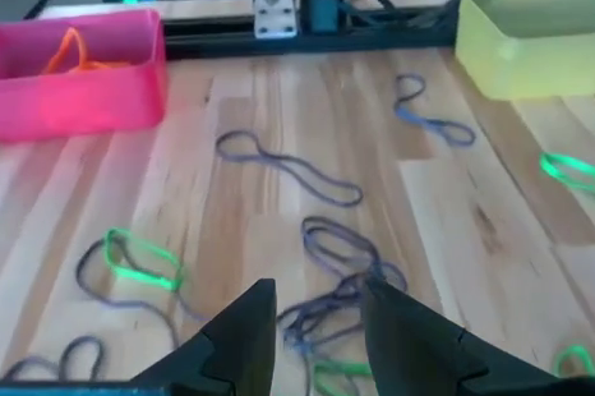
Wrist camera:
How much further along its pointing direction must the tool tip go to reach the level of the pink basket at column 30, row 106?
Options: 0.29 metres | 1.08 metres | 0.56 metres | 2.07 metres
0.29 metres
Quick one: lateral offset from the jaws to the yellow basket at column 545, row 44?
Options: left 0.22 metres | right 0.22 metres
right 0.22 metres
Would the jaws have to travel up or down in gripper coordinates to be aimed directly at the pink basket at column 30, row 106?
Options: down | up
up
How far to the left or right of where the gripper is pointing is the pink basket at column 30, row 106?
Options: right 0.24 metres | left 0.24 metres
left 0.24 metres
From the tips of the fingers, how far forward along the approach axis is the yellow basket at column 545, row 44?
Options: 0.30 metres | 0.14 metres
0.30 metres
